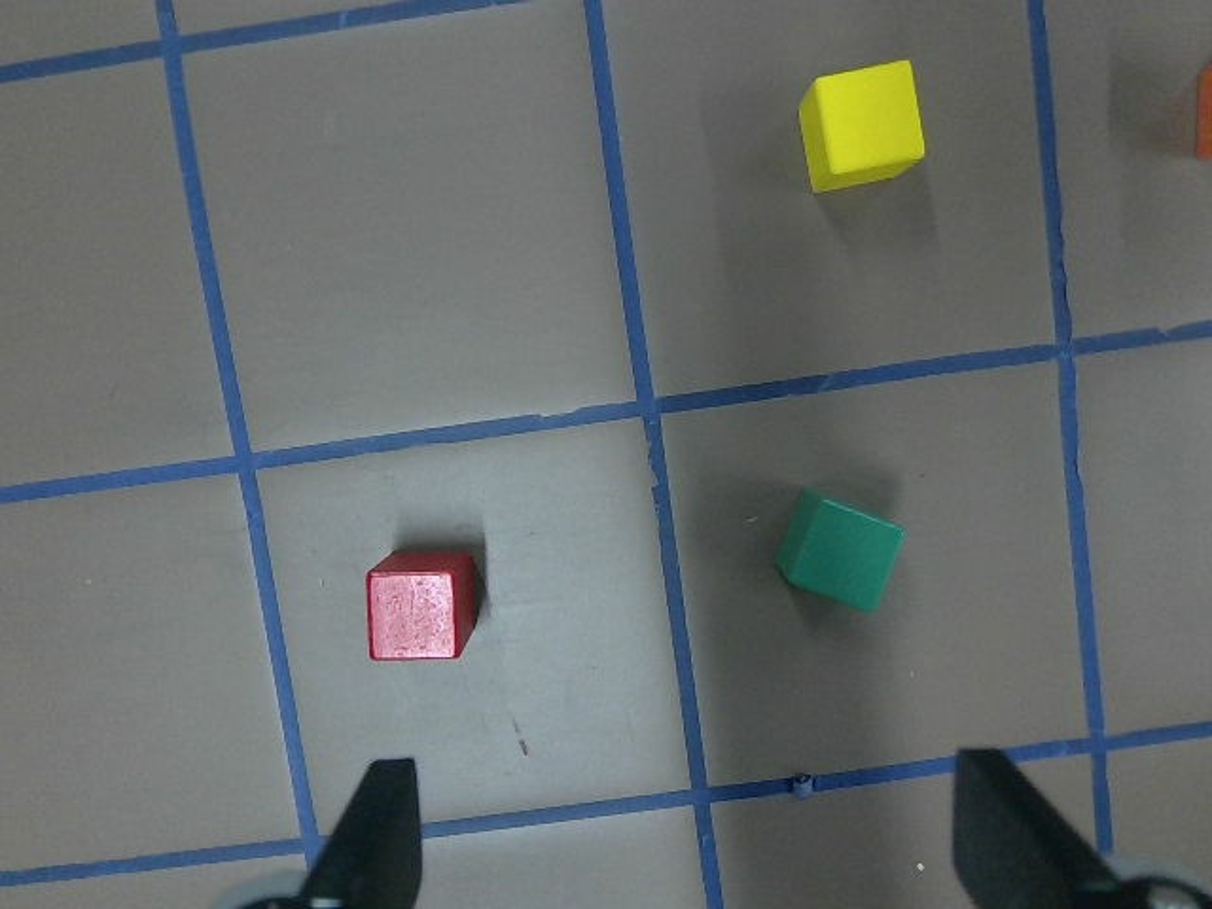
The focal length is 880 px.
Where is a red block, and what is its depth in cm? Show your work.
Position in the image: (423, 606)
Edges: (368, 606), (476, 606)
Span in pixels = 476 - 368 = 108 px
Actual span ~ 6.1 cm
Distance = focal length * actual span / span in pixels = 880 * 6.1 / 108 = 49.7 cm
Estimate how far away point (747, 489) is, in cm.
51.3
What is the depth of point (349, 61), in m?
0.491
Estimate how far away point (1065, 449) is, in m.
0.510
